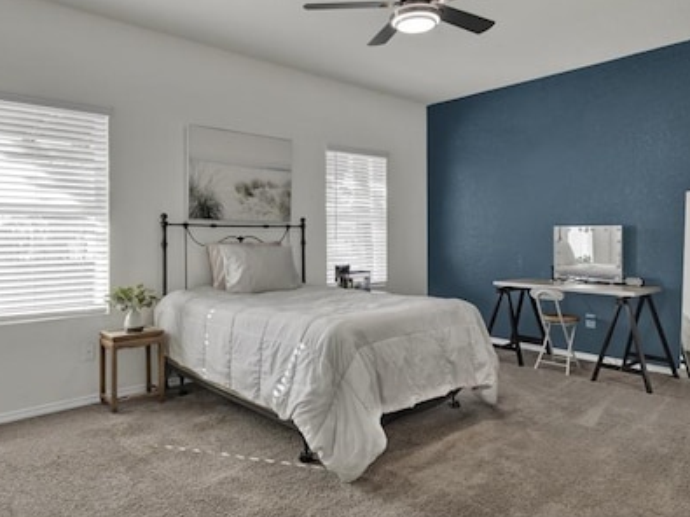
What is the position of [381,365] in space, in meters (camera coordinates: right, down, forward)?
(0.20, 0.59, 3.00)

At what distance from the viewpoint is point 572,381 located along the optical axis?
454 cm

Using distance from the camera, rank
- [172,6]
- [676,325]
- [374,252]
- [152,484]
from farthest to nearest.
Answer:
[374,252], [676,325], [172,6], [152,484]

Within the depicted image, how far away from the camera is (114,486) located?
8.81ft

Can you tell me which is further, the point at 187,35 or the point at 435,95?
the point at 435,95

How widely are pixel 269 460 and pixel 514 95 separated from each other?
4.60 m

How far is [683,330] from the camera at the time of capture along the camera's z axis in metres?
4.59

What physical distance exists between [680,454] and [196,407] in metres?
3.02

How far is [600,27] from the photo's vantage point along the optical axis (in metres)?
4.11

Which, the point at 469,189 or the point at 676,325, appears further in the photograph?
the point at 469,189

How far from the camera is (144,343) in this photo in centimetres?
384

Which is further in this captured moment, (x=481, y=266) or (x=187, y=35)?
(x=481, y=266)

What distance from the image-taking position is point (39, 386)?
3.70 metres

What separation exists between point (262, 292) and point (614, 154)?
3.55m

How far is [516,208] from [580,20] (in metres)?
2.25

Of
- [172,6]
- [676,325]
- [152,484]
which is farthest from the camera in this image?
[676,325]

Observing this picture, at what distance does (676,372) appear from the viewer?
465 centimetres

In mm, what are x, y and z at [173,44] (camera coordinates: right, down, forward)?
(-1415, -1770, 4279)

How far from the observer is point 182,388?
164 inches

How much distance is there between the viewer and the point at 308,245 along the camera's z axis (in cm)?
530

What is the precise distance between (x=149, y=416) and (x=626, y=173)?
15.0 feet

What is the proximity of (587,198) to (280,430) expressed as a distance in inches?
147

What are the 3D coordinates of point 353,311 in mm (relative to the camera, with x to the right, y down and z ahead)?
(51, 313, 3224)
